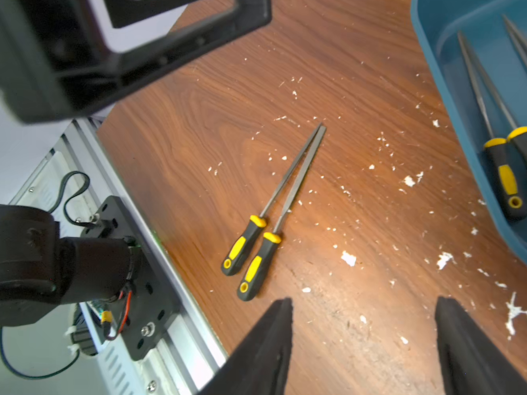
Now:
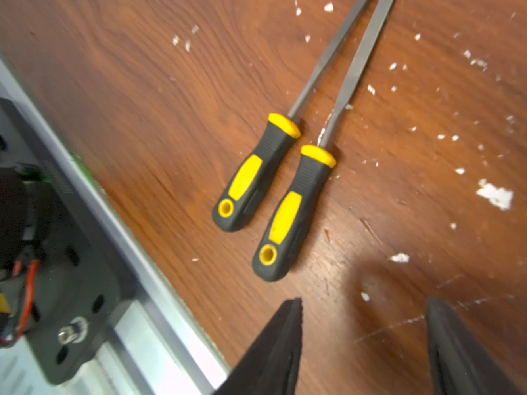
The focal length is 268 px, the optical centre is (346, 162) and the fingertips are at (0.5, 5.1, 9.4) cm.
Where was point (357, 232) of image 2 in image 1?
[288, 276]
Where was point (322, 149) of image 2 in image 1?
[273, 234]
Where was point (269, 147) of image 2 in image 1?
[250, 232]
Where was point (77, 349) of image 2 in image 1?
[147, 341]
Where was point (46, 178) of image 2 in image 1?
[138, 244]
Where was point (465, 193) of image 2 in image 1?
[336, 257]
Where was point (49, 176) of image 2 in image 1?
[139, 243]
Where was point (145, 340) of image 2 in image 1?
[183, 337]
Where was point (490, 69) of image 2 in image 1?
[351, 196]
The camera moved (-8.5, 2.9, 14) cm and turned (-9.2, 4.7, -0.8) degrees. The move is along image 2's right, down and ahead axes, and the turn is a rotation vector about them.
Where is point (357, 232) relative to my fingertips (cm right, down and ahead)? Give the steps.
In image 1: (288, 276)
Lens distortion: small
Corrected for the turn = (288, 276) rotated by (9.2, -4.7, 0.8) degrees = (267, 229)
Disparity in x = 267 - 357 = -90 px
Pixels from centre = 267 - 346 = -79 px
Depth = (focal length · move right - pixels from centre · move ahead) / disparity = (268 · (-8.5) - (-79) · 14) / (-90) = (-2278 - (-1106)) / (-90) = -1172 / (-90) = 13.0 cm
Right of the camera ≈ 0.5 cm
Down from the camera ≈ 3.2 cm
Offset = (right, down, depth) - fingertips = (0.5, 3.2, 13.0) - (0.5, 5.1, 9.4) = (0.0, -1.9, 3.6) cm
Between the fingers? no
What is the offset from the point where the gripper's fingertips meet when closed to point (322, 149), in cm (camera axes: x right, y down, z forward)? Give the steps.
In image 1: (273, 234)
Lens distortion: small
Corrected for the turn = (273, 234) rotated by (9.2, -4.7, 0.8) degrees = (251, 189)
Disparity in x = 251 - 322 = -71 px
Pixels from centre = 251 - 346 = -95 px
Depth = (focal length · move right - pixels from centre · move ahead) / disparity = (268 · (-8.5) - (-95) · 14) / (-71) = (-2278 - (-1330)) / (-71) = -948 / (-71) = 13.4 cm
Right of the camera = (x - centre x) · depth / focal length = (322 - 346) · 13.4 / 268 = -1.2 cm
Down from the camera = (y - centre y) · depth / focal length = (149 - 162) · 13.4 / 268 = -0.7 cm
Offset = (right, down, depth) - fingertips = (-1.2, -0.7, 13.4) - (0.5, 5.1, 9.4) = (-1.7, -5.8, 4.0) cm
Between the fingers? no
